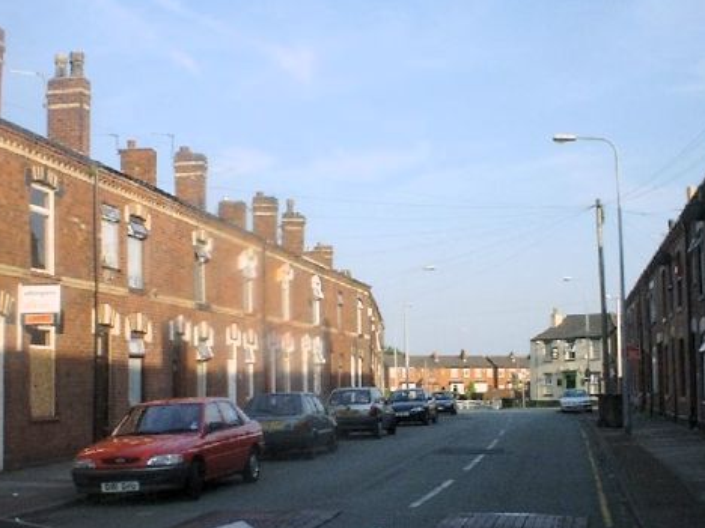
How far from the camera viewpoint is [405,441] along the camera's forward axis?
30745 millimetres

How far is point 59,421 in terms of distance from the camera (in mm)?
21737

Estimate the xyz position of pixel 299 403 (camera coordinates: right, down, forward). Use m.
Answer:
(-1.34, 3.51, 24.74)

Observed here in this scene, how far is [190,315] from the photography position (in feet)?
98.0

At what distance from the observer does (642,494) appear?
15346mm

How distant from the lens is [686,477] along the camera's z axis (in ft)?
58.0

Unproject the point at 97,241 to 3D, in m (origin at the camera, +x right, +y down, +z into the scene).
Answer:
(-6.15, -0.54, 23.89)

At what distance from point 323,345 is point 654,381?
15925 millimetres

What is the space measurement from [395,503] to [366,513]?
1223 millimetres

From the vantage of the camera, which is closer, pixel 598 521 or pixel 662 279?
pixel 598 521

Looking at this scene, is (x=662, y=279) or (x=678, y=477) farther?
(x=662, y=279)

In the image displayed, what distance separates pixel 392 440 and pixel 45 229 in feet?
47.1

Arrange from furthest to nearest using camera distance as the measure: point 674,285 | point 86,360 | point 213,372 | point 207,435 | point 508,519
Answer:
1. point 674,285
2. point 213,372
3. point 86,360
4. point 207,435
5. point 508,519

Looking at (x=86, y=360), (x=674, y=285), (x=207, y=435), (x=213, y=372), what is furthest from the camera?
(x=674, y=285)

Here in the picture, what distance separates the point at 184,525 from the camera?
12.8 meters

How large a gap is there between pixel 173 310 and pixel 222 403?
11.1 m

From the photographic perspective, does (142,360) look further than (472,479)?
Yes

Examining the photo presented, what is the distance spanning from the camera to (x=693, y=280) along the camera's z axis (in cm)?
3168

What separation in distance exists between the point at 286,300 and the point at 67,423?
1936 cm

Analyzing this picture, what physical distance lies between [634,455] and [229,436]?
10.9 metres

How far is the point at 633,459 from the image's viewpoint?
22073 mm

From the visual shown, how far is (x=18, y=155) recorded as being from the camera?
2078cm

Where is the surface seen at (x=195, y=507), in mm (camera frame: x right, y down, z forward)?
(-2361, 3659, 14748)
